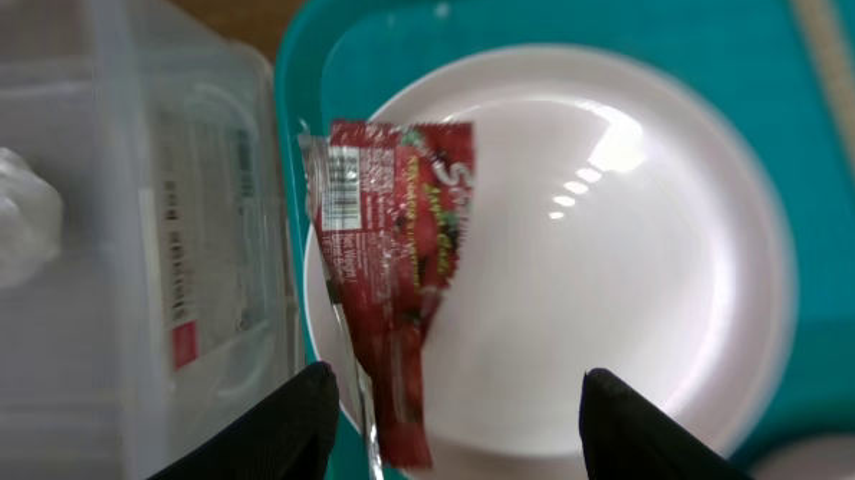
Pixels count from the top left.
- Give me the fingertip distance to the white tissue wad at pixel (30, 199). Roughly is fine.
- 25 cm.
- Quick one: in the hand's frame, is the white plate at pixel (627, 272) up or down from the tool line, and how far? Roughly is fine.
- 3 cm down.
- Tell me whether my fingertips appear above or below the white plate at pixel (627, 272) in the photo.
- Below.
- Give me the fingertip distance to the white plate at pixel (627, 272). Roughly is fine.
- 12 cm.
